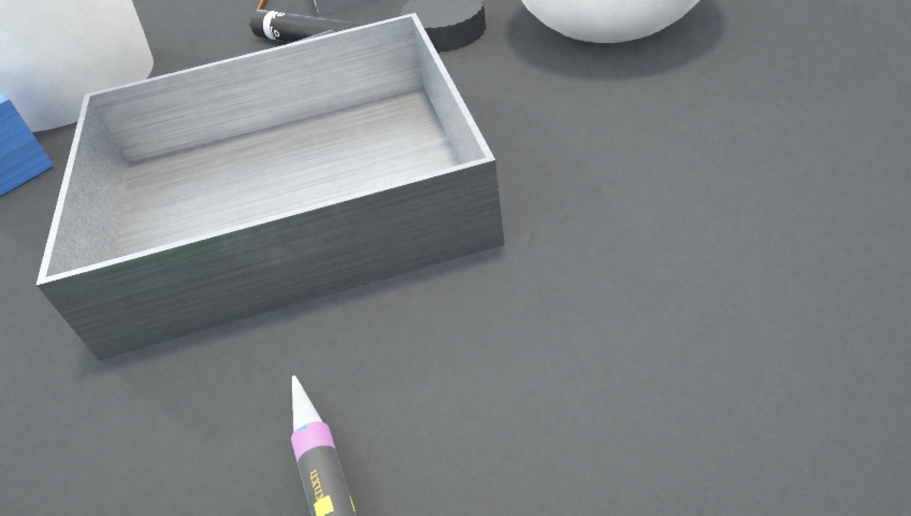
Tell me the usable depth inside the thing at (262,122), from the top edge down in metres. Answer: roughly 0.03 m
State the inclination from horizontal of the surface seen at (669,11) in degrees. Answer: roughly 62 degrees
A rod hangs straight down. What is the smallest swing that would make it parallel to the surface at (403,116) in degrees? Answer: roughly 90 degrees
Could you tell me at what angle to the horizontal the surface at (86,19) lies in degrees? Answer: roughly 87 degrees
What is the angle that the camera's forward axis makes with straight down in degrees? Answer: roughly 46 degrees
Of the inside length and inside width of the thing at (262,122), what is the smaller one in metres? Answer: roughly 0.11 m
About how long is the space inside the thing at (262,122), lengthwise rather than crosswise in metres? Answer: roughly 0.13 m
